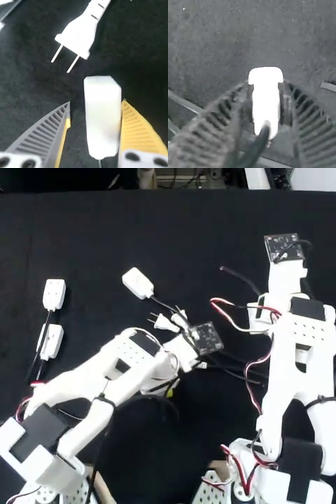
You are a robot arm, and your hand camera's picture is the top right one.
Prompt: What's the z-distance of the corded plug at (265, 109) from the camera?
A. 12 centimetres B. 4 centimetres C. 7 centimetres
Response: A.

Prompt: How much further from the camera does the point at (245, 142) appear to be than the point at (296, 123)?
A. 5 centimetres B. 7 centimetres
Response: B.

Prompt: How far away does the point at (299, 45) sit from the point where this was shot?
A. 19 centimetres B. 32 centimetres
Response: A.

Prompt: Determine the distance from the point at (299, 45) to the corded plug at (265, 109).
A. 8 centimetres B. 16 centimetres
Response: A.

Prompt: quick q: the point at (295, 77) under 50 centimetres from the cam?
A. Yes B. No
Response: A.

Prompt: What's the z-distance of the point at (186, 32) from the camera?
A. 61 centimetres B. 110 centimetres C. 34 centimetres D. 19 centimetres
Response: D.

